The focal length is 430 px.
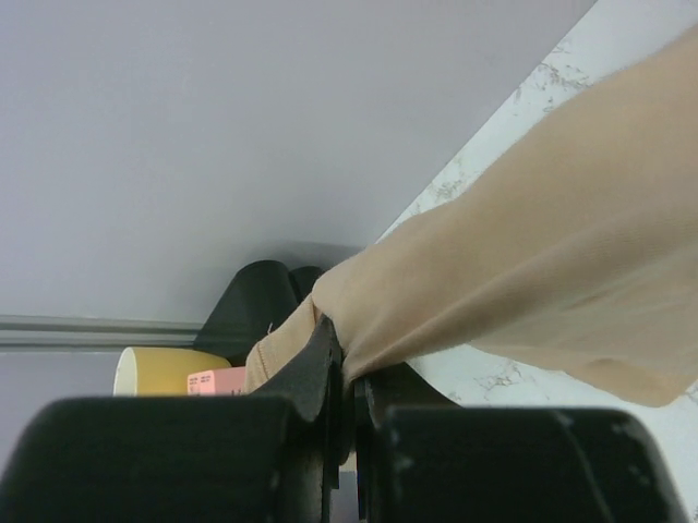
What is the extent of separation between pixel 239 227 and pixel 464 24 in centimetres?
30.4

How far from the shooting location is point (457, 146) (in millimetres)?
500

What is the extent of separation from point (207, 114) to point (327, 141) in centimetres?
11.9

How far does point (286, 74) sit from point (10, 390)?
1.404 feet

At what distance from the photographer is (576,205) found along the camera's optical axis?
14.2 cm

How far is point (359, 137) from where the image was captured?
0.442m

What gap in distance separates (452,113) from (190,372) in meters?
0.381

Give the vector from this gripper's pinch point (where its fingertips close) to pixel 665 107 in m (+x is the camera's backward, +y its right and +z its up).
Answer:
(-0.001, 0.112, 0.074)

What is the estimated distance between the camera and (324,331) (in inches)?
4.63

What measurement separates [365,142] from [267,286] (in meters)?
0.188

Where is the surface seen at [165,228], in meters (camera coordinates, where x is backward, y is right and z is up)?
(-0.444, -0.198, 0.036)

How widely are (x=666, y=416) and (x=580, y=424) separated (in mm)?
382

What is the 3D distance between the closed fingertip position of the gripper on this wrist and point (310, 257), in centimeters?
42.9

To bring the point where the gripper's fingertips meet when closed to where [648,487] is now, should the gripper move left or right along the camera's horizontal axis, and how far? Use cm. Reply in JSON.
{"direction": "right", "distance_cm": 2.2}

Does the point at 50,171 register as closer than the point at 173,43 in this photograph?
No

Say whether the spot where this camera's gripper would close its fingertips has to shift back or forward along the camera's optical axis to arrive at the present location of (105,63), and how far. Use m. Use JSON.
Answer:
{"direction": "forward", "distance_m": 0.153}

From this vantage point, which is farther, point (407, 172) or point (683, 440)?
point (407, 172)

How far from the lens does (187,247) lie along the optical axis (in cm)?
47.9

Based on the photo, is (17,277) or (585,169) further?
(17,277)

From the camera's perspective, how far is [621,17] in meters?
0.387

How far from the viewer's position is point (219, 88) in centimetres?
34.7

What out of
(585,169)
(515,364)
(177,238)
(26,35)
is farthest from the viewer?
(177,238)

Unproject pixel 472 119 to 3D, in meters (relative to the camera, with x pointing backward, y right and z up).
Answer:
(-0.475, 0.131, 0.161)

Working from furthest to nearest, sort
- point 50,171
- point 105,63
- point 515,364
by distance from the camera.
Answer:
point 515,364
point 50,171
point 105,63

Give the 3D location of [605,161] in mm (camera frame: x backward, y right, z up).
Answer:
(-145, 86, 35)

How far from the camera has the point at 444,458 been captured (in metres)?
0.031

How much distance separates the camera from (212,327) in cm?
51.8
